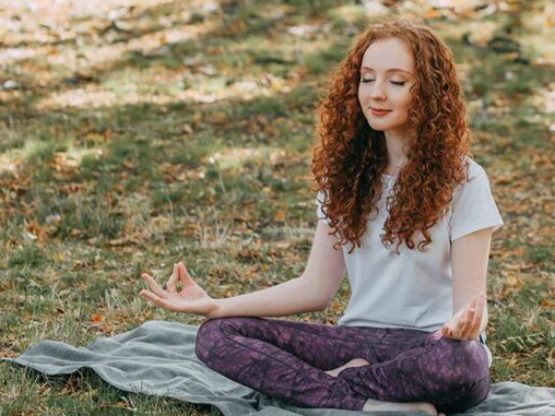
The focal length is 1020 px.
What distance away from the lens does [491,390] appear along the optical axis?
4141 mm

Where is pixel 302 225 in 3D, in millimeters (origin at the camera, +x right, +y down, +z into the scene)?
(166, 118, 6857)

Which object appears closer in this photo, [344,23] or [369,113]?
[369,113]

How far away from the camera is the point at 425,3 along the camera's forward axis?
12.0 m

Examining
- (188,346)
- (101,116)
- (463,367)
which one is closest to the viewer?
(463,367)

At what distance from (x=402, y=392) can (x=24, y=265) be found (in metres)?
2.92

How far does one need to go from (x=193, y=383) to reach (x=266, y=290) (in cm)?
47

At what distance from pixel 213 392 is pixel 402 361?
0.84 meters

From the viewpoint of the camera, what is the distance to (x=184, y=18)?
11.4 m

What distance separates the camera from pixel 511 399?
13.1 feet

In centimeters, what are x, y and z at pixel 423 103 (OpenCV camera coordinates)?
(54, -39, 375)

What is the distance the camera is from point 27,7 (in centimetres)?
1145

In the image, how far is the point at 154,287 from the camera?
3801 mm

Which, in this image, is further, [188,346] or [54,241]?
[54,241]

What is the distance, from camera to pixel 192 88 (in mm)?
9698

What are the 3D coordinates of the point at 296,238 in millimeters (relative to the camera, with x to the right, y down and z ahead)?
(123, 197, 6559)

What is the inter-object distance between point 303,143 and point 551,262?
2.82 meters

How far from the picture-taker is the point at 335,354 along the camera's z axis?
391 centimetres

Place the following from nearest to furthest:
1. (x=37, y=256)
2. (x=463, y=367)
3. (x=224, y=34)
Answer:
(x=463, y=367), (x=37, y=256), (x=224, y=34)

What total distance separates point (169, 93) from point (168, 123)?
748mm

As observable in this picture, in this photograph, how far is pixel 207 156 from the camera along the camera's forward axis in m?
8.07

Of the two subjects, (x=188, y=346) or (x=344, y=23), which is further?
(x=344, y=23)

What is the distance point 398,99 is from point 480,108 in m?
6.04
